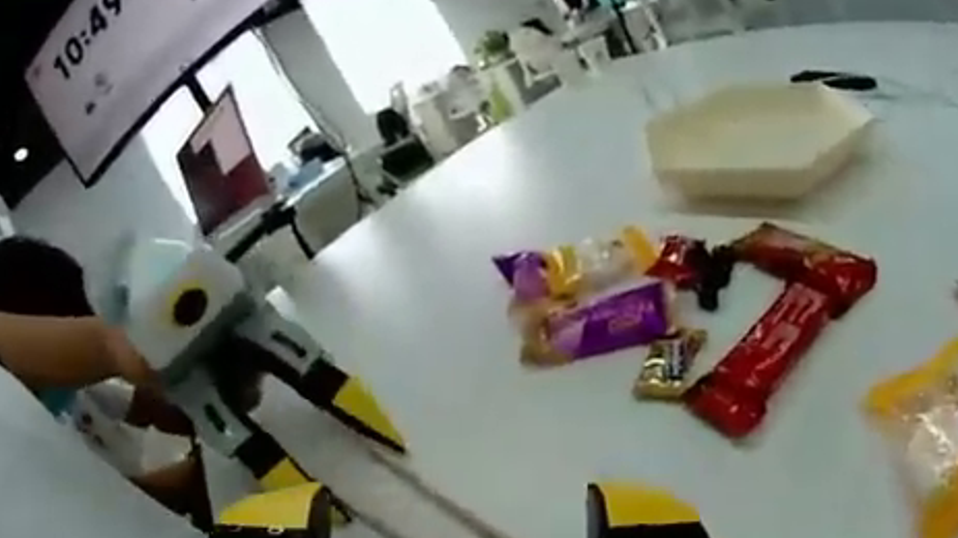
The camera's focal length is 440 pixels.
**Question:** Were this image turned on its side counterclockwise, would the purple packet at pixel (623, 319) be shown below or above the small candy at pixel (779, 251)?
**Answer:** Below

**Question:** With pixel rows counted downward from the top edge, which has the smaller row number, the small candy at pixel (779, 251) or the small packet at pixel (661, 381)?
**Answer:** The small candy

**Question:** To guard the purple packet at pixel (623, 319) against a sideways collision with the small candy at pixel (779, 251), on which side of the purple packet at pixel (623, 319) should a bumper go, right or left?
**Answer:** Right

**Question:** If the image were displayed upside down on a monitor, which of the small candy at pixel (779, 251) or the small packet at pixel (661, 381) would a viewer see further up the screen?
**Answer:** The small packet

